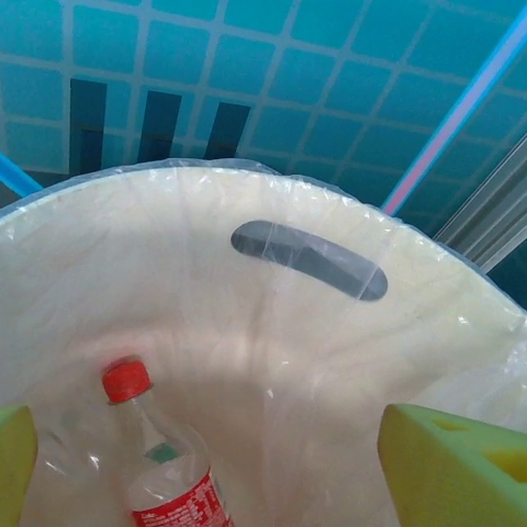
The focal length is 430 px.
The lateral shift required before the jaws line up with the bin @ 177,253 is 1.4 cm left.
The bin @ 177,253 has a depth from the camera of 22.5 cm.
